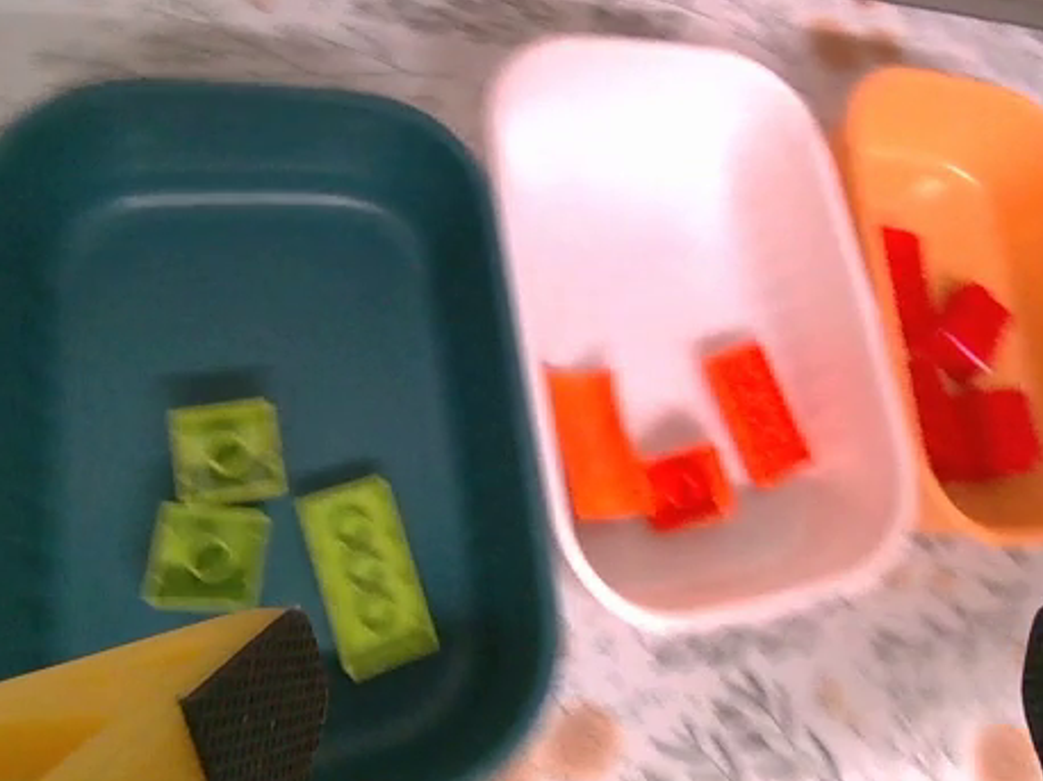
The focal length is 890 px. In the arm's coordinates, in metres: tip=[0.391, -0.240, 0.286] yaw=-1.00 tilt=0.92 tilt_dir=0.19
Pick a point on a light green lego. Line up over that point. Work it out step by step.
Light green lego: at (381, 620)
Spot straight below the gripper: (349, 673)
Error right in the picture: about 0.010 m
Error up in the picture: about 0.019 m
Picture right, in the arm's axes = (cos(yaw), sin(yaw)) = (cos(-1.00), sin(-1.00)) = (0.540, -0.841)
Picture up, in the arm's axes = (-sin(yaw), cos(yaw)) = (0.841, 0.540)
Move = error right * picture right + error up * picture up = 0.010 * (0.540, -0.841) + 0.019 * (0.841, 0.540) = (0.021, 0.002) m
Goal = tip + move = (0.391, -0.240) + (0.021, 0.002) = (0.412, -0.238) m
Length of the move = sqrt(0.021^2 + 0.002^2) = 0.021 m
Lined up before the move (within 0.02 m)? 0.021 >= 0.02, so no
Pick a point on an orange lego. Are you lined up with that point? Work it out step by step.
Orange lego: at (761, 424)
Spot straight below the gripper: (349, 673)
Error right in the picture: about 0.173 m
Error up in the picture: about 0.109 m
Picture right, in the arm's axes = (cos(yaw), sin(yaw)) = (cos(-1.00), sin(-1.00)) = (0.540, -0.841)
Picture up, in the arm's axes = (-sin(yaw), cos(yaw)) = (0.841, 0.540)
Move = error right * picture right + error up * picture up = 0.173 * (0.540, -0.841) + 0.109 * (0.841, 0.540) = (0.185, -0.087) m
Goal = tip + move = (0.391, -0.240) + (0.185, -0.087) = (0.576, -0.327) m
Length of the move = sqrt(0.185^2 + (-0.087)^2) = 0.204 m
Lined up (within 0.02 m)? 0.204 >= 0.02, so no
